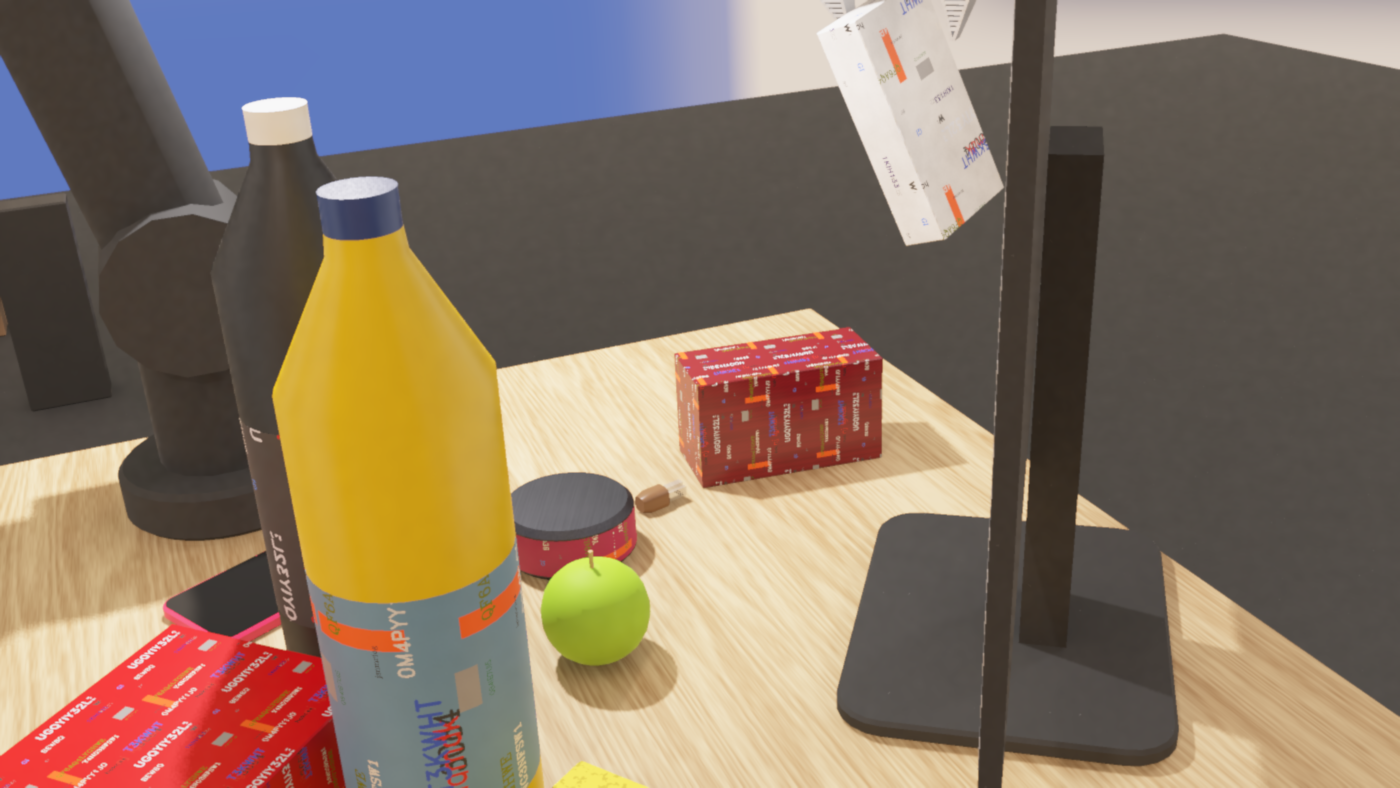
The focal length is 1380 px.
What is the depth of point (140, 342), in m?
0.85
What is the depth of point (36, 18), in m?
0.78
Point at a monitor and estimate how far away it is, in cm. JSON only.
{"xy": [939, 561], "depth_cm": 82.8}
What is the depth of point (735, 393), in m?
0.92
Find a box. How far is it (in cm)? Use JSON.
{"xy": [912, 115], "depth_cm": 103.6}
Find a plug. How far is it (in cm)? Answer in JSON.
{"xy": [659, 496], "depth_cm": 91.5}
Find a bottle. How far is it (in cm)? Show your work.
Pixel: (405, 514)
Edges: (292, 501), (508, 476)
Size in pixels = sqrt((508 - 292)**2 + (501 - 476)**2) = 217 px
Physical size ~ 8.5 cm
Distance = focal length * physical size / size in pixels = 1380 * 8.5 / 217 = 54.1 cm
